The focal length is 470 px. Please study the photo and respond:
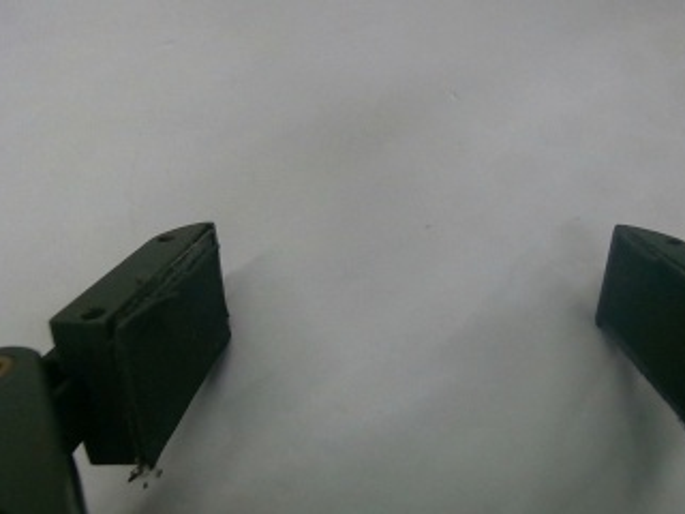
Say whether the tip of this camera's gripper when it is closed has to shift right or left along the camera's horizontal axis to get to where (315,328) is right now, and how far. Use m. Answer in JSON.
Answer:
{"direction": "left", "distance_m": 0.025}

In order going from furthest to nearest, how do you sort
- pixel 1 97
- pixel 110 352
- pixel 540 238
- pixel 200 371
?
pixel 1 97 > pixel 540 238 > pixel 200 371 > pixel 110 352

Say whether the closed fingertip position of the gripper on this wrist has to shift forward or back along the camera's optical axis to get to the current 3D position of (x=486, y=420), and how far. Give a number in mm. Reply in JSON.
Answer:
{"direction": "back", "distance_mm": 18}

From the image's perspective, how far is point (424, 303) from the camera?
104 millimetres

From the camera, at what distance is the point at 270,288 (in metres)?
0.107

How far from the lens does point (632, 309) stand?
0.261ft

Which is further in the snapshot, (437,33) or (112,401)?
(437,33)

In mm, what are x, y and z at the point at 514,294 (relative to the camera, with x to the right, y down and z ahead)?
(39, 9, 103)

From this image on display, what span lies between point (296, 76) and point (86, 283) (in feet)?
0.250

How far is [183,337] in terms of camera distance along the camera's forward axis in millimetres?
77

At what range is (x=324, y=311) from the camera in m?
0.104

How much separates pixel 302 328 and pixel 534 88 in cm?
9.3

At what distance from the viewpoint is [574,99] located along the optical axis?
0.125 m

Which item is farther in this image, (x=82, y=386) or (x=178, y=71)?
(x=178, y=71)

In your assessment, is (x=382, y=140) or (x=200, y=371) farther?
(x=382, y=140)

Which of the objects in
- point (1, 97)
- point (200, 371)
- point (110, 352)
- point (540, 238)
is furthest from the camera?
point (1, 97)

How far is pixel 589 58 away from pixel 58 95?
0.496 ft

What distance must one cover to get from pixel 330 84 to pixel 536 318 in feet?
0.274

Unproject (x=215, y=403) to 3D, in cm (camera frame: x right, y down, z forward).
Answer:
(-2.6, 3.0, 9.7)

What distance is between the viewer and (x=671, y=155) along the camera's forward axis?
0.380 feet

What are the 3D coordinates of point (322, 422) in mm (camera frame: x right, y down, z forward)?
(-4, 34, 95)

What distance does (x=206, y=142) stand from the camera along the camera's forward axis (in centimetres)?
12.5

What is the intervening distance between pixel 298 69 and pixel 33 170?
2.89 inches

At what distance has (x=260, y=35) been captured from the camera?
0.461 feet

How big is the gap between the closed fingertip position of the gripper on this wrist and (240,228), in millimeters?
45

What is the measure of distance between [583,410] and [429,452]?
0.033 metres

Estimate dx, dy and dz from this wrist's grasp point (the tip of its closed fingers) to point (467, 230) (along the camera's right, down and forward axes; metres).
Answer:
(0.011, -0.009, 0.000)
